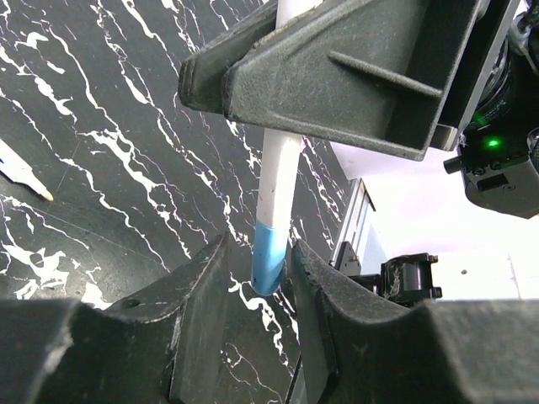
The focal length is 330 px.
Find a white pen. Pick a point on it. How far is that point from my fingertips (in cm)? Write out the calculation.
Where the fingertips would meet: at (259, 246), depth ≈ 14.9 cm
White pen: at (15, 168), depth ≈ 19.0 cm
Forward = object depth - fingertip depth = 19.0 - 14.9 = 4.1 cm
Right of the fingertips ≈ -14.3 cm
Down from the fingertips ≈ -4.0 cm
Distance = sqrt(forward^2 + right^2 + down^2) = sqrt(4.1^2 + (-14.3)^2 + (-4.0)^2) = 15.4 cm
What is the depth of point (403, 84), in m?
0.11
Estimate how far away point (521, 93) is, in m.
0.20
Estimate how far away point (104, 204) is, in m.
0.24
